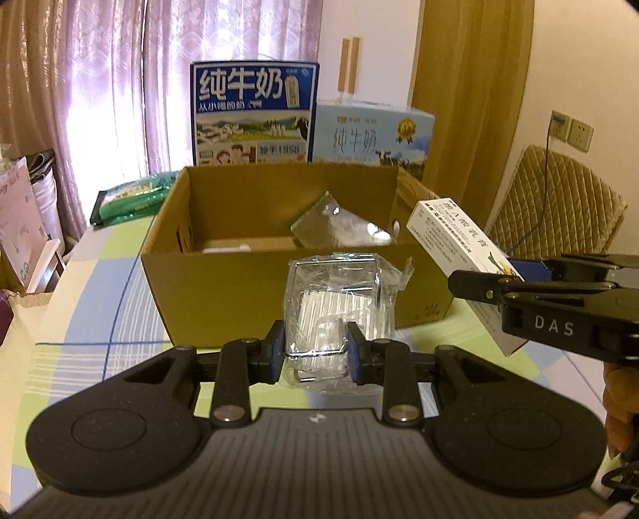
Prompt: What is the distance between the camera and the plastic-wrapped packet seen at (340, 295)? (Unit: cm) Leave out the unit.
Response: 16.3

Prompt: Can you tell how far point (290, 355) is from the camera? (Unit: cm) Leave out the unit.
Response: 14.2

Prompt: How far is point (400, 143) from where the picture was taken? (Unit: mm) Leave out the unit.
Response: 583

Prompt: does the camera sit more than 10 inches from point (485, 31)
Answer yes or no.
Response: yes

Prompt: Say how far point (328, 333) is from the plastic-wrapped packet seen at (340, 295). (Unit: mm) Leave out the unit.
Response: 23

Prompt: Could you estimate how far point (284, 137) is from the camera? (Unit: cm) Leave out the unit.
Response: 51.8

